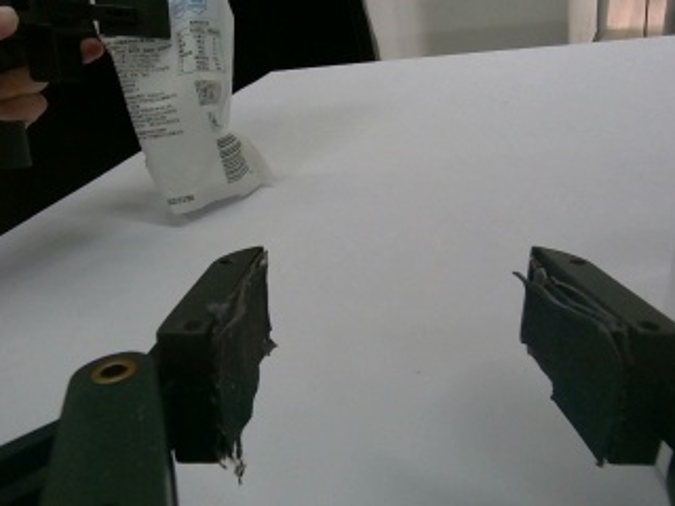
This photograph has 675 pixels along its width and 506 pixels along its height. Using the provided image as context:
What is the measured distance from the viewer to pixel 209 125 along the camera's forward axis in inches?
11.82

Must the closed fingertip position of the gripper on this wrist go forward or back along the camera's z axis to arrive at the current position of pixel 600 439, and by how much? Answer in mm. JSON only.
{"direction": "back", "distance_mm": 40}

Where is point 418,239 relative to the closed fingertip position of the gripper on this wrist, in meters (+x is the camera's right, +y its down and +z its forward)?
(0.030, -0.016, 0.132)

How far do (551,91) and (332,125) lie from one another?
0.585 feet

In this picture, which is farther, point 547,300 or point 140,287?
point 140,287

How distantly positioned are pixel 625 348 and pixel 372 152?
0.287m

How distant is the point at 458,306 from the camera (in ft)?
0.653

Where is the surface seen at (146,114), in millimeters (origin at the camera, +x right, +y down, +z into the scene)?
(-119, -86, 290)

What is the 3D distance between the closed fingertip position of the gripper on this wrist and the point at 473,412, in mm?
75

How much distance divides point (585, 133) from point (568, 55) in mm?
156

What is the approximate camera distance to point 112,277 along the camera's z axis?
11.58 inches

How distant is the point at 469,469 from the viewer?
14.4 cm

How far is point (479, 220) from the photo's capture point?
0.796 feet

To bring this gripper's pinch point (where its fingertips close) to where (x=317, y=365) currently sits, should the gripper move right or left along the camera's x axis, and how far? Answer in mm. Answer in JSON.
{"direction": "left", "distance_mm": 22}

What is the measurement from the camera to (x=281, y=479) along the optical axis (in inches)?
6.28

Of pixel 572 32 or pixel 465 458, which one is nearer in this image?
pixel 465 458

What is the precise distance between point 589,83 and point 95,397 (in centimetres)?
38.3

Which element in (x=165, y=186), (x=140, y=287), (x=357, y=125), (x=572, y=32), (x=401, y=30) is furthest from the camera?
(x=401, y=30)

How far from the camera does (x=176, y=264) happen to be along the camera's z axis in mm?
287

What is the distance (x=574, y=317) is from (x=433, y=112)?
12.52 inches

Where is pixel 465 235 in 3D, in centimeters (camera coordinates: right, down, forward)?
(6.6, -0.9, 23.6)

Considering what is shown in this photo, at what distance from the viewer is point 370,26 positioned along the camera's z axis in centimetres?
175.6

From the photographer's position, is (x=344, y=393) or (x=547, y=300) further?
(x=344, y=393)

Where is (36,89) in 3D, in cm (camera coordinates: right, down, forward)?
(-19.1, -10.4, 29.8)

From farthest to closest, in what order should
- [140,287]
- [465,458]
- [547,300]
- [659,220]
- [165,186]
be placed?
[165,186] > [140,287] > [659,220] > [465,458] > [547,300]

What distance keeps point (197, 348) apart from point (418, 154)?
0.895 feet

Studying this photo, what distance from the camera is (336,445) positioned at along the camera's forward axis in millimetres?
164
